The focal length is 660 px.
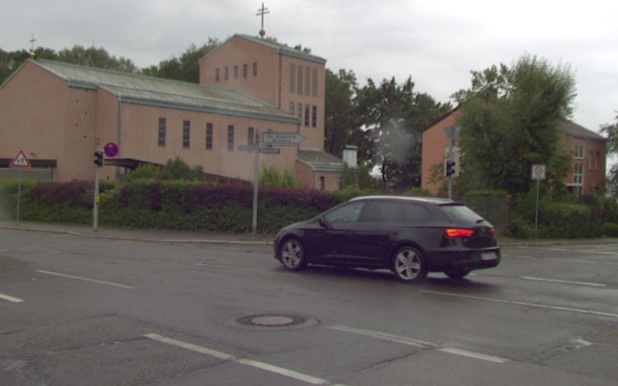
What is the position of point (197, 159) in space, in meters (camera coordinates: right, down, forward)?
(-9.55, -2.79, 55.94)

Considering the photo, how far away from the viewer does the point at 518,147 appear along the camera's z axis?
31.5m

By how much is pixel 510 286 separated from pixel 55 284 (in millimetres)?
7459

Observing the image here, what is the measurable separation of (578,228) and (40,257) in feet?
92.2

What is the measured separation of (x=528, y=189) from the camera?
3274 cm

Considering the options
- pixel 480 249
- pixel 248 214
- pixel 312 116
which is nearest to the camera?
pixel 480 249

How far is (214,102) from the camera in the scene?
63.8 meters

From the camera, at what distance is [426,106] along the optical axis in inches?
2898

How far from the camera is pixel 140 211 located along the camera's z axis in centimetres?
2552

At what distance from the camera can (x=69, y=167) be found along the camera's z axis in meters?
50.2

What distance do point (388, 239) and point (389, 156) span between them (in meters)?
62.0

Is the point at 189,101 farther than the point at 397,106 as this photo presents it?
No

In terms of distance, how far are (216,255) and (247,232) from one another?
548 centimetres

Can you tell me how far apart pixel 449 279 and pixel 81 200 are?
21747 millimetres

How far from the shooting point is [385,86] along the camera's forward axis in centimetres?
7541

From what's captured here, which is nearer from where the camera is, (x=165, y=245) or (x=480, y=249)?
(x=480, y=249)

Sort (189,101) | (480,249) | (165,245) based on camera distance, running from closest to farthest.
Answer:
(480,249) < (165,245) < (189,101)

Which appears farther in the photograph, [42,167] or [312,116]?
[312,116]

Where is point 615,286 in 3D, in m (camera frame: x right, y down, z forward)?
(5.26, 1.56, 11.52)

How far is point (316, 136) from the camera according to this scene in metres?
72.7

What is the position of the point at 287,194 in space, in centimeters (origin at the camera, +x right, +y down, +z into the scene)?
(-76, 4, 2269)

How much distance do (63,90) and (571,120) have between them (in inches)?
1428

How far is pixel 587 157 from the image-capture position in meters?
51.5
